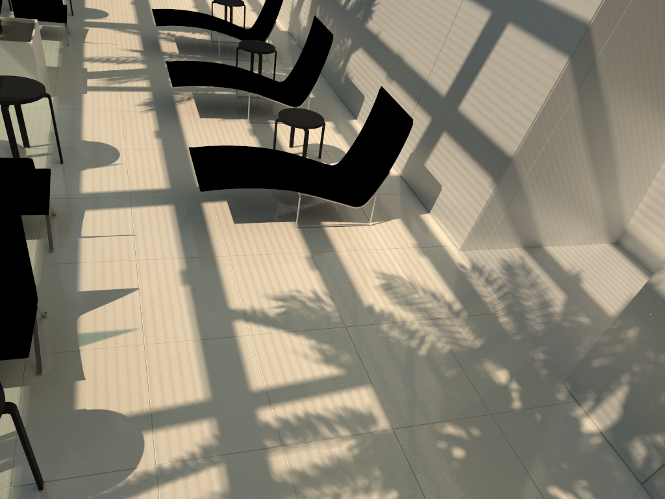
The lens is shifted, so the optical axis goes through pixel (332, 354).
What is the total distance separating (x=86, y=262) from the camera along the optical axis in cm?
498

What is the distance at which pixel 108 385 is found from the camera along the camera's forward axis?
4001 mm

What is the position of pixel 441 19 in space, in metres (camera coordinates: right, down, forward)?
(1.27, -3.91, 6.59)

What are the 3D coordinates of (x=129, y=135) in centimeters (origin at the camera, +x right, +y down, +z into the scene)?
(-248, -268, 691)

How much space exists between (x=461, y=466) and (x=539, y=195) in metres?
3.31

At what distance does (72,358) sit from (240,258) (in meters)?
1.85

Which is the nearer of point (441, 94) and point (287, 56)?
point (441, 94)

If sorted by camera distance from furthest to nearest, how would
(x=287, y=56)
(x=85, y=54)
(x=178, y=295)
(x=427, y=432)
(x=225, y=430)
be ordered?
(x=287, y=56), (x=85, y=54), (x=178, y=295), (x=427, y=432), (x=225, y=430)

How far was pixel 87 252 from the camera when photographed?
5087mm

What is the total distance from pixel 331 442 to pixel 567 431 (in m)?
1.85

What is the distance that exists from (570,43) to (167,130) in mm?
4735

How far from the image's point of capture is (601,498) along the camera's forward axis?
12.8 feet

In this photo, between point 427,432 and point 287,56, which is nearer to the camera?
point 427,432

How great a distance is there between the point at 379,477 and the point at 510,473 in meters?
0.95

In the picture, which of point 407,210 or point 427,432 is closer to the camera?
point 427,432

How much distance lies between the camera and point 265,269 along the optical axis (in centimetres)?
528

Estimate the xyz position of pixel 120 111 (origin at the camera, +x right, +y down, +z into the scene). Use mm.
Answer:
(-2760, -3168, 7370)

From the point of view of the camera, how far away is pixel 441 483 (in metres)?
3.80

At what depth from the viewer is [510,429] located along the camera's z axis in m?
4.25

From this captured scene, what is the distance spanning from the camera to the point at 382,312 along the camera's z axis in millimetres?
5071

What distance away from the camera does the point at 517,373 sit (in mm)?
4729

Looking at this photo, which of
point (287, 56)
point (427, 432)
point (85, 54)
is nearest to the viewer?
point (427, 432)

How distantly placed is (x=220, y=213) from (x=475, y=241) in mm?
2694
